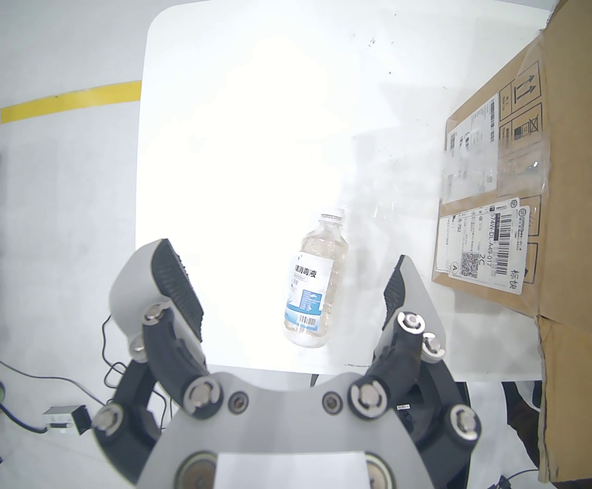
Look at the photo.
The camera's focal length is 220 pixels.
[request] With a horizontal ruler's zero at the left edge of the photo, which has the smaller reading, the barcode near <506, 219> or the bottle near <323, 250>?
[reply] The bottle.
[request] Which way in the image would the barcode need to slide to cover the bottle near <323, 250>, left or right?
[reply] Left.
